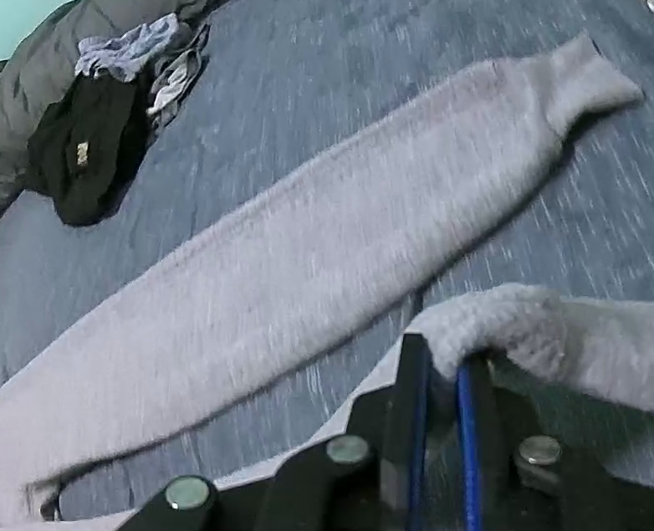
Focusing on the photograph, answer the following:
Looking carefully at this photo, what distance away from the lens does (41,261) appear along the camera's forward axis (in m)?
0.770

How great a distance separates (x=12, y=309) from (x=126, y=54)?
18.53 inches

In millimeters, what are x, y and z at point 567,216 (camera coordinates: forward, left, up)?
(294, -148, 29)

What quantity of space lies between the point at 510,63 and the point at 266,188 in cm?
25.2

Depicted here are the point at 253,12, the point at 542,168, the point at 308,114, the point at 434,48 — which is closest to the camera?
the point at 542,168

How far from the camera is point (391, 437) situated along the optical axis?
85mm

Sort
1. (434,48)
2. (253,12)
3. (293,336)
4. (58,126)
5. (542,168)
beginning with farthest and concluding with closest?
(58,126), (253,12), (434,48), (293,336), (542,168)

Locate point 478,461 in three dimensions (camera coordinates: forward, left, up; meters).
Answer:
(0.077, -0.023, -0.032)

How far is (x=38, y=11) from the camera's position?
105.9cm

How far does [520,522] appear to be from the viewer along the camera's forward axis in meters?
0.065

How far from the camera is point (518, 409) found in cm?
9.2

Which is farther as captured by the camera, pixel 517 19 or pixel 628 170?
pixel 517 19

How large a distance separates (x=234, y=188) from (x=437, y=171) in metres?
0.244

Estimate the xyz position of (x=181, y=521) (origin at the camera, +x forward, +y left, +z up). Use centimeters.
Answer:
(6.7, 2.3, -3.7)

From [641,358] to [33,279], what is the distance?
2.839 feet

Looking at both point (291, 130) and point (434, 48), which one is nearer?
point (434, 48)

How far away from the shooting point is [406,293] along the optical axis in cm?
34.3

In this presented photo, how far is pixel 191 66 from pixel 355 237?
0.485m

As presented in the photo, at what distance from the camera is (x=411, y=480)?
0.076 m

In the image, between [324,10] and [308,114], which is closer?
[308,114]

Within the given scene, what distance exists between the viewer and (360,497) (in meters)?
0.075

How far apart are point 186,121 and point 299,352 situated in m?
0.423

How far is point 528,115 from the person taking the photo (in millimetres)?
319
